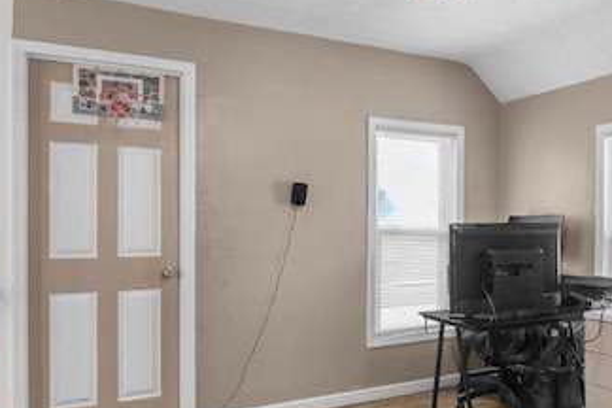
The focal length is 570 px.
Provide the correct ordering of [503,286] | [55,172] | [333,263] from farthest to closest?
[333,263] > [55,172] > [503,286]

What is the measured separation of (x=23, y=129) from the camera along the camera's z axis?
3248mm

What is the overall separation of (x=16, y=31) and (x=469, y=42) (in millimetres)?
2783

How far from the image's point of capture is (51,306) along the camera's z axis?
3337mm

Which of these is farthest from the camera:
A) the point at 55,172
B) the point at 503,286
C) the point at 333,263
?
the point at 333,263

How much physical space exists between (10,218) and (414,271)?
2.64m

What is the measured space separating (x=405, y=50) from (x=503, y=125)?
3.62 feet

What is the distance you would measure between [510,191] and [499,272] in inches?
73.3

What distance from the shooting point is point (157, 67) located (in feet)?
11.6

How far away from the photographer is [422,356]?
422cm

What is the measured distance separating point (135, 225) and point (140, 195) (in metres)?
0.18

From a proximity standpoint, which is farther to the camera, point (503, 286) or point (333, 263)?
point (333, 263)

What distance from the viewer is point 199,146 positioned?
3618 mm

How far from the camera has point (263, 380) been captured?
3.72 metres

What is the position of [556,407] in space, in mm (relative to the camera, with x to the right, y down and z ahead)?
(1434, 1163, 3089)

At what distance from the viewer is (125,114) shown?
3512mm

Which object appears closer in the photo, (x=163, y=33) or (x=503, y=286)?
(x=503, y=286)

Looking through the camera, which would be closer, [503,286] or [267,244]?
[503,286]

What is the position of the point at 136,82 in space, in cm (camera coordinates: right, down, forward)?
(-97, -71, 355)

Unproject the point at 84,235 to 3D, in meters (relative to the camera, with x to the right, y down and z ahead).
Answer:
(-1.23, 0.18, 3.41)

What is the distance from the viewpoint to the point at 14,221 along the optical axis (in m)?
3.21

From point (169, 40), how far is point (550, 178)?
9.24 ft

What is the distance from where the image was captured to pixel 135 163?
352cm
